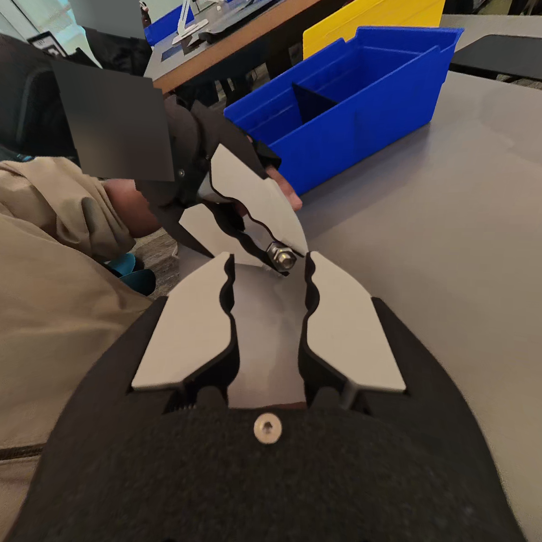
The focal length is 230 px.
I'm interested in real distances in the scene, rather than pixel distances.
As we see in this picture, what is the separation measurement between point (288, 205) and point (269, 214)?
0.051 ft

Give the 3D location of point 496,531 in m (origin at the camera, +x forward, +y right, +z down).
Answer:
(0.040, 0.040, 0.046)

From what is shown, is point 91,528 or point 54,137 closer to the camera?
point 91,528

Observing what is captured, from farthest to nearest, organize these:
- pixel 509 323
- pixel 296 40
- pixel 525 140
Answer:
pixel 296 40 → pixel 525 140 → pixel 509 323

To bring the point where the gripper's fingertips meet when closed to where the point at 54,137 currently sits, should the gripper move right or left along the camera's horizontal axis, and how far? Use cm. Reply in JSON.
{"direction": "left", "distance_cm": 10.6}

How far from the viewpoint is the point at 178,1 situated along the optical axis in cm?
307.2

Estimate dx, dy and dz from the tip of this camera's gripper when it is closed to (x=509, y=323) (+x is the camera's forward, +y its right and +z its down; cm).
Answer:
(4.4, 19.7, 5.3)

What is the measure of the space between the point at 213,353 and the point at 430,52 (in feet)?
1.32

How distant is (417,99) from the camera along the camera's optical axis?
1.019 ft

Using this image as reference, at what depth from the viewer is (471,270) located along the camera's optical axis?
0.22m

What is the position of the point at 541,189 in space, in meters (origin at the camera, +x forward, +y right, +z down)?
(0.238, 0.283, -0.085)

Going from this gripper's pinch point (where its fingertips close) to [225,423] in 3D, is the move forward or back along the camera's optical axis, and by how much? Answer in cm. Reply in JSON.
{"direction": "back", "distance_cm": 9.4}

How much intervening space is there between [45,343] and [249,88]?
5.793ft

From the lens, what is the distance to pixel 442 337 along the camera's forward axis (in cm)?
19.8

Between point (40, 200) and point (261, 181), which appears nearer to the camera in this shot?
point (261, 181)

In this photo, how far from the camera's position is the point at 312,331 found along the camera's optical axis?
0.253ft

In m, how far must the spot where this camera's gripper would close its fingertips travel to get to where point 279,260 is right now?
0.007

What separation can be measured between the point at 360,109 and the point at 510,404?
33.2 centimetres

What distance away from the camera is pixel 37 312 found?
0.743 feet

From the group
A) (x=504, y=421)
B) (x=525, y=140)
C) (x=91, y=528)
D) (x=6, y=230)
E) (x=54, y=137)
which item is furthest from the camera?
(x=525, y=140)

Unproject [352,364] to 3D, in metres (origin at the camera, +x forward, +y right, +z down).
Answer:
(0.067, 0.024, 0.028)

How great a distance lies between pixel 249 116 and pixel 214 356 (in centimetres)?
48.0

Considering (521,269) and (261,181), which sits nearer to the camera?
(261,181)

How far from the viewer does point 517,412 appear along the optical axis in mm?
159

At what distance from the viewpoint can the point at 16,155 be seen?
2261 mm

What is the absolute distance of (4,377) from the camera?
0.609 feet

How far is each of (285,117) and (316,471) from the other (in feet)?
1.74
